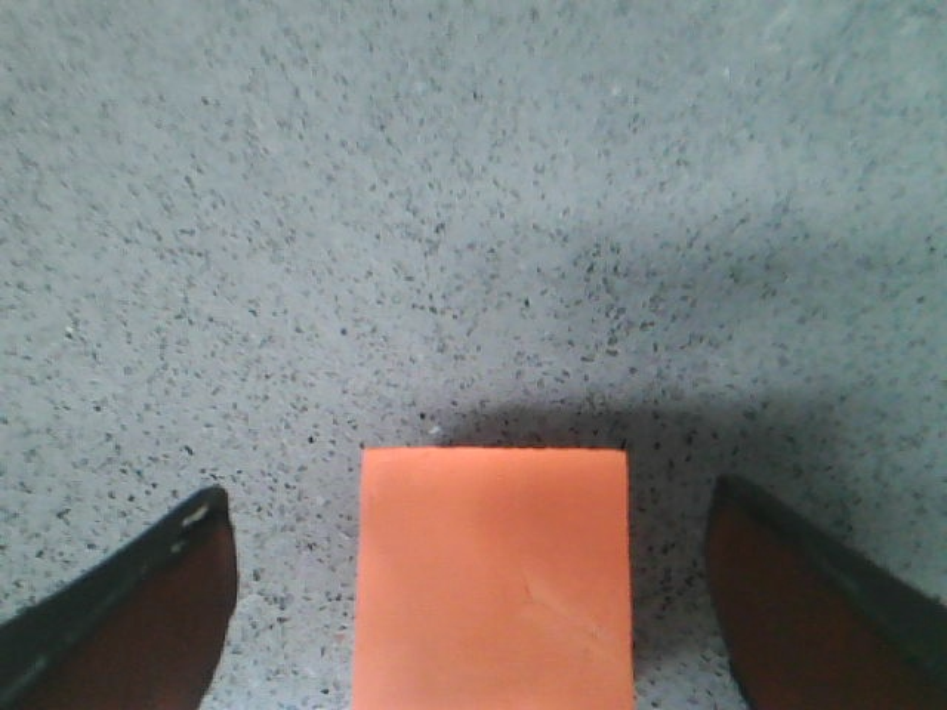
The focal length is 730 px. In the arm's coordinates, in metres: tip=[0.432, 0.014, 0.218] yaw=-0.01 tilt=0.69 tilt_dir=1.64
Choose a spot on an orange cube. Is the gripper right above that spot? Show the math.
Orange cube: at (494, 579)
Where the gripper would land: (499, 550)
Gap right in the picture: about -0.002 m
Gap up in the picture: about -0.006 m
Picture right, in the arm's axes = (cos(yaw), sin(yaw)) = (cos(-0.01), sin(-0.01)) = (1.000, -0.010)
Picture up, in the arm's axes = (-sin(yaw), cos(yaw)) = (0.010, 1.000)
Move = gap right * picture right + gap up * picture up = -0.002 * (1.000, -0.010) + (-0.006) * (0.010, 1.000) = (-0.002, -0.006) m
Target = tip + move = (0.432, 0.014) + (-0.002, -0.006) = (0.430, 0.008) m
Length of the move = sqrt((-0.002)^2 + (-0.006)^2) = 0.006 m
Lined up (within 0.02 m)? 0.006 < 0.02, so yes
